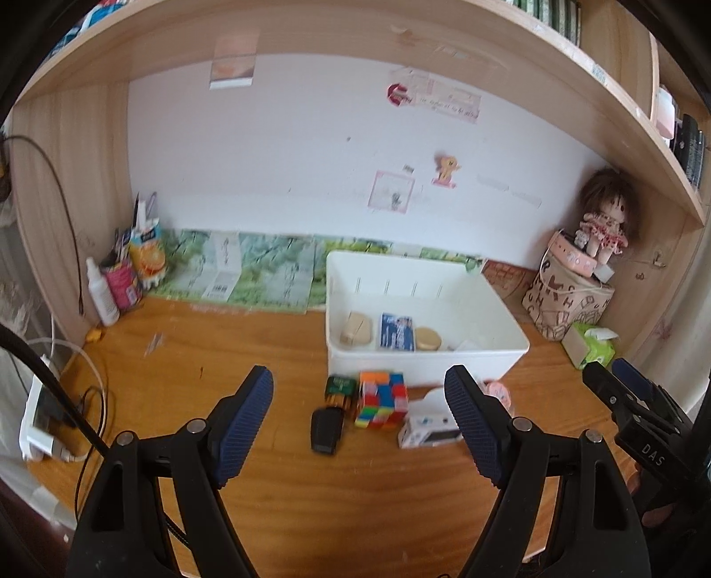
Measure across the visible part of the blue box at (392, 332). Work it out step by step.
Actual size ≈ 5.3 cm
Opposite edges: (380, 331), (413, 334)
Size in the image = √((413 − 380)² + (334 − 331)²) = 33 px
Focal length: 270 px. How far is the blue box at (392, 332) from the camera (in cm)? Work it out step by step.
Depth = focal length × actual size ÷ size in the image = 270 × 5.3 ÷ 33 = 43.4 cm
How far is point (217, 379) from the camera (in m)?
0.339
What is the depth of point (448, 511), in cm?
23.3
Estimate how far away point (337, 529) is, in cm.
21.1
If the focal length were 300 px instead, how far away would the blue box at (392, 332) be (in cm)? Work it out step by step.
Depth = focal length × actual size ÷ size in the image = 300 × 5.3 ÷ 33 = 48.2 cm
